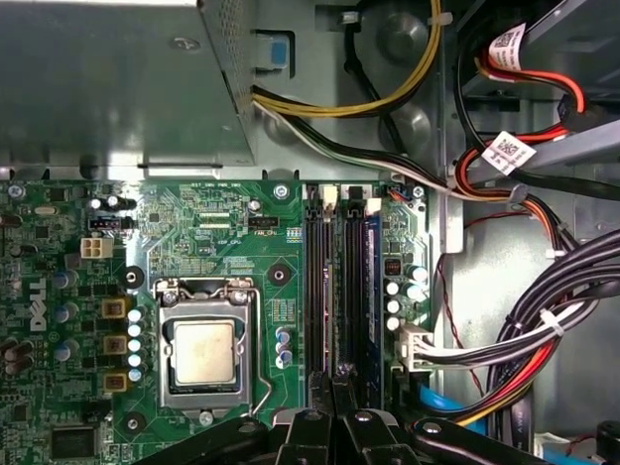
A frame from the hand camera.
* **deeper object, the power supply at pixel column 100, row 81 vs the motherboard at pixel column 219, row 230:** the motherboard
* **the spot at pixel column 66, row 63/the spot at pixel column 242, row 335 closer to camera:** the spot at pixel column 66, row 63
* **the power supply at pixel column 100, row 81 → the motherboard at pixel column 219, row 230 length:** 114 millimeters
* **the socket at pixel column 204, row 351 depth (from camera):** 196 millimeters
* **3D distance between the socket at pixel column 204, row 351 and the spot at pixel column 242, row 335:** 20 millimeters
